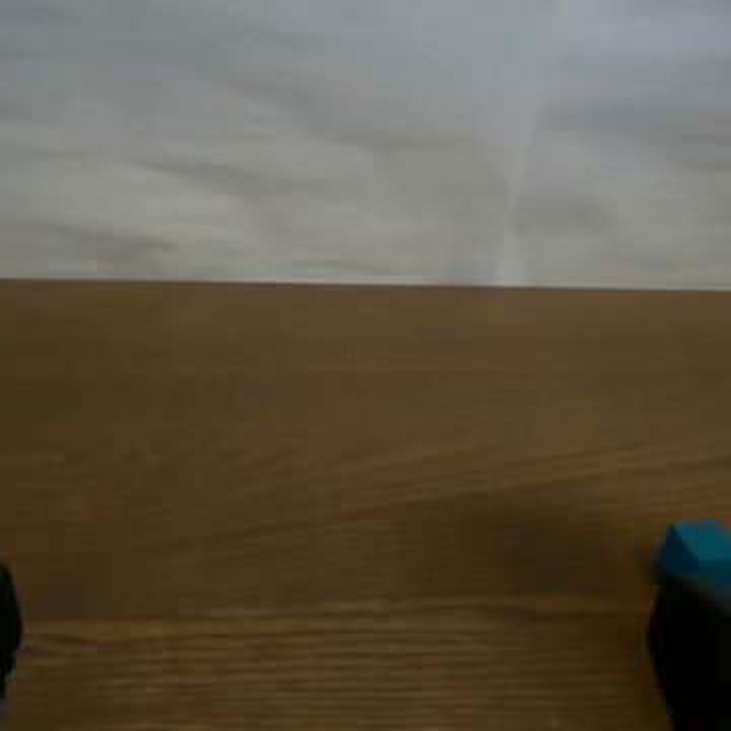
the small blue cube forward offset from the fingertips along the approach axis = 18.8 centimeters
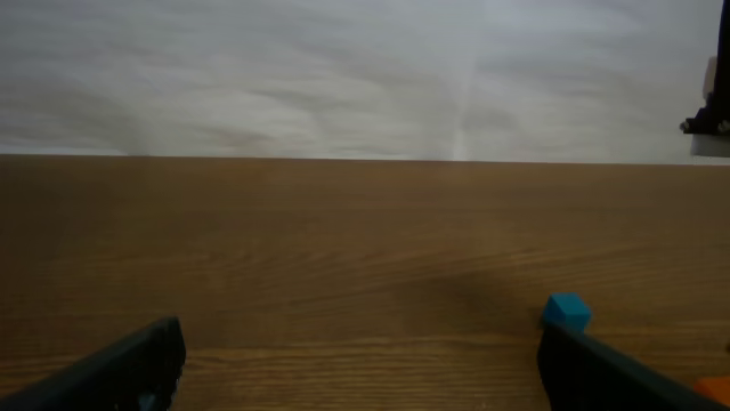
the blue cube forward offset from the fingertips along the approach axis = 18.6 centimeters
